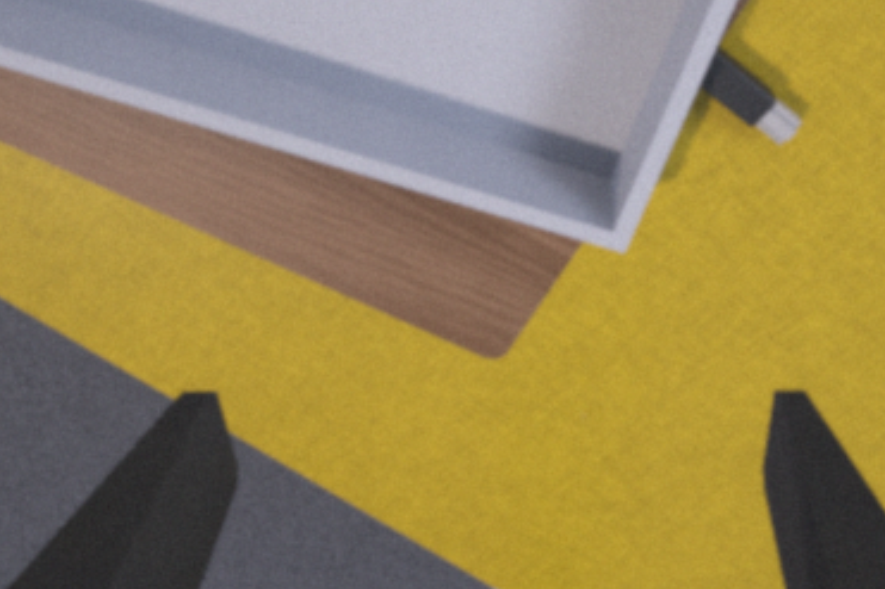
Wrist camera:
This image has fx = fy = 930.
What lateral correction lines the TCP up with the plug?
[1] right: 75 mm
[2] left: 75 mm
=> [1]
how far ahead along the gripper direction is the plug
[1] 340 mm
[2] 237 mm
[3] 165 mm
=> [2]
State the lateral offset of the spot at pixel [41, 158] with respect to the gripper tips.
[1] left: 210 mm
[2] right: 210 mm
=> [1]
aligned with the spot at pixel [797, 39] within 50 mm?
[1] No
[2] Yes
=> [1]
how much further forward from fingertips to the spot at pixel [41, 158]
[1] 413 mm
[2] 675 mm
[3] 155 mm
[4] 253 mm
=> [4]
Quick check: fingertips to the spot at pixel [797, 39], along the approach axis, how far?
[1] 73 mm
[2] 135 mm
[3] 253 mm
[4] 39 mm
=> [3]
